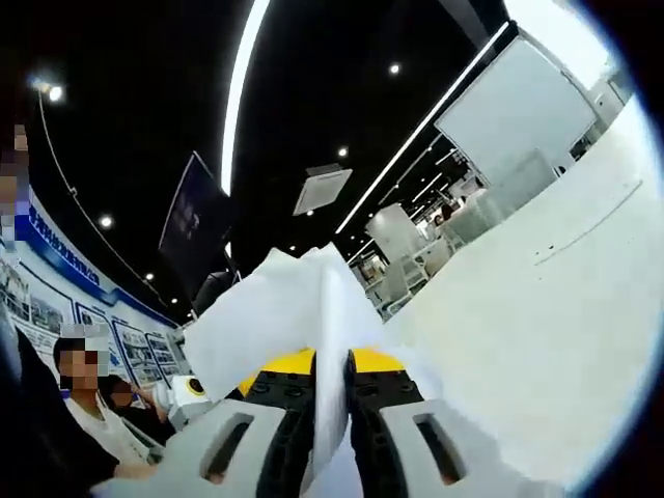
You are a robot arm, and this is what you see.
camera depth of point 443,151:
15.0 feet.
camera-nearest of point 409,86 and point 210,242:
Point 210,242.
farther from lens, point 357,234 or point 506,217:
Point 357,234.
